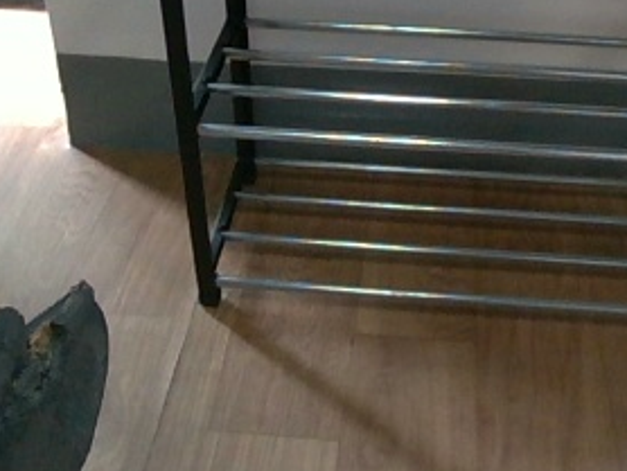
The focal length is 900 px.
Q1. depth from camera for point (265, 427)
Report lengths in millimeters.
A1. Estimated at 713 millimeters.

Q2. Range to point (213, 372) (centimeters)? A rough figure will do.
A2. 75 centimeters or so.

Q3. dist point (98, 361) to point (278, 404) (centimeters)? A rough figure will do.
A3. About 64 centimeters, straight-line.

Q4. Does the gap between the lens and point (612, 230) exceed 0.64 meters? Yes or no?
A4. yes

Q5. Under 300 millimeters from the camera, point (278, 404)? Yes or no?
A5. no

